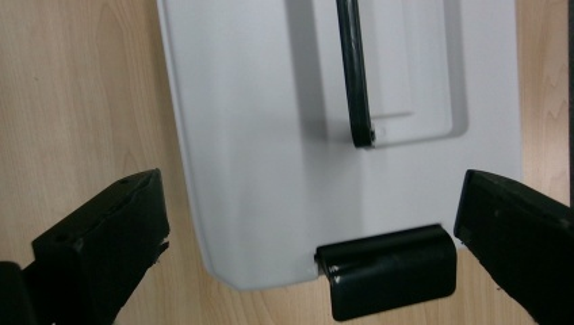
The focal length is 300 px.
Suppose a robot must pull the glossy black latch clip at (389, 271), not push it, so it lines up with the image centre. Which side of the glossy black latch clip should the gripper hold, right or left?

left

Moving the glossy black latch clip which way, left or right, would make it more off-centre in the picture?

right

